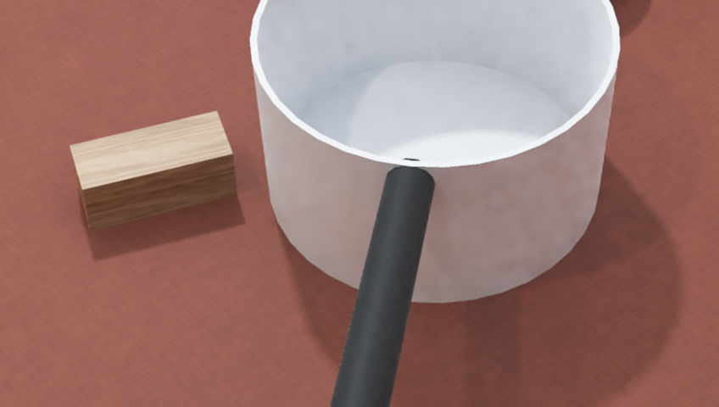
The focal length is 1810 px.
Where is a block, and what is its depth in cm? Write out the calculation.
Position in the image: (153, 170)
Edge pixels: (79, 188), (231, 151)
Span in pixels = √((231 - 79)² + (188 - 151)²) = 156 px
Physical span ≈ 7.5 cm
Depth = focal length · physical span / span in pixels = 1810 · 7.5 / 156 = 87.0 cm
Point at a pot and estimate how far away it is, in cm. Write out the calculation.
Position in the image: (431, 112)
Edge pixels: (271, 203), (595, 203)
Span in pixels = 595 - 271 = 324 px
Physical span ≈ 15.5 cm
Depth = focal length · physical span / span in pixels = 1810 · 15.5 / 324 = 86.6 cm
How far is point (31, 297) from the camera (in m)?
0.858
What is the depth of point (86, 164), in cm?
87.5
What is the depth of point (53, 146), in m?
0.925
